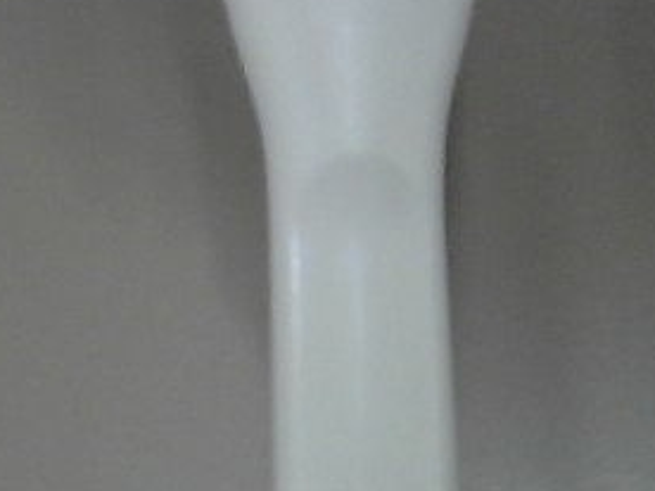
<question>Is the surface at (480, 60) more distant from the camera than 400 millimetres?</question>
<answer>no</answer>
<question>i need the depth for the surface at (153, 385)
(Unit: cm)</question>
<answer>26.8 centimetres</answer>
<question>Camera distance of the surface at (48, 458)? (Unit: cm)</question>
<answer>27.5 centimetres</answer>
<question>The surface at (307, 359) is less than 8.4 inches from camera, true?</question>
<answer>yes</answer>
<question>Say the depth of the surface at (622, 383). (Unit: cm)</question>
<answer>25.6 centimetres</answer>
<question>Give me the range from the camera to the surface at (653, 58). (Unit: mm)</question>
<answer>240 millimetres</answer>
